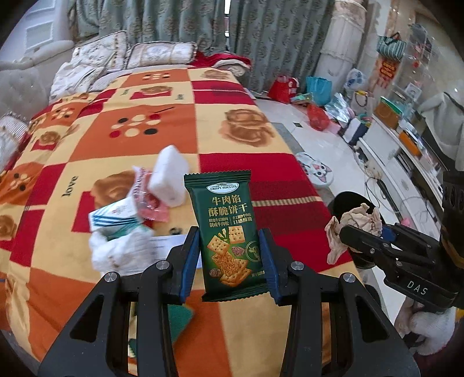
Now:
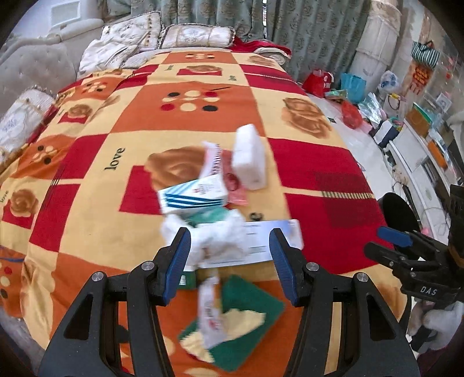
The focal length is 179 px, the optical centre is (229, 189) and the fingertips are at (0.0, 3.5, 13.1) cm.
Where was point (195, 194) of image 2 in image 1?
[113, 214]
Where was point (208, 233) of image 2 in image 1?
[111, 246]
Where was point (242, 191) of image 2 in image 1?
[164, 209]
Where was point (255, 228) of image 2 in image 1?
[163, 242]
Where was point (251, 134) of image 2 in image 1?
[170, 154]
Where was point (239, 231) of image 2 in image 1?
[135, 245]
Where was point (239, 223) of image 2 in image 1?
[138, 237]
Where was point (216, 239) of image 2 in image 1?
[115, 251]
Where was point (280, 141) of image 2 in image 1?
[212, 156]
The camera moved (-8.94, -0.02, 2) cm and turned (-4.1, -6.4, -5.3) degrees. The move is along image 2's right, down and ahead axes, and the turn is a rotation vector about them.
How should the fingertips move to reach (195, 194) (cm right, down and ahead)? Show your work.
In image 1: (113, 214)
Lens distortion: too large to triangulate
Depth ≈ 18.6 cm
Right of the camera = (x − centre x) × depth ÷ focal length = (195 − 229) × 18.6 ÷ 179 = -3.5 cm
Down from the camera = (y − centre y) × depth ÷ focal length = (194 − 189) × 18.6 ÷ 179 = 0.5 cm
From the fingertips = (right, down, depth) − fingertips = (-3.5, 0.5, 18.6) − (0.0, 3.5, 13.1) = (-3.5, -3.0, 5.5) cm
Would the fingertips close on that exact spot? no
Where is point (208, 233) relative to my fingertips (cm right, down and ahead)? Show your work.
In image 1: (111, 246)
Lens distortion: too large to triangulate
Depth ≈ 14.4 cm
Right of the camera = (x − centre x) × depth ÷ focal length = (208 − 229) × 14.4 ÷ 179 = -1.7 cm
Down from the camera = (y − centre y) × depth ÷ focal length = (233 − 189) × 14.4 ÷ 179 = 3.5 cm
From the fingertips = (right, down, depth) − fingertips = (-1.7, 3.5, 14.4) − (0.0, 3.5, 13.1) = (-1.7, 0.0, 1.3) cm
Would the fingertips close on that exact spot? maybe
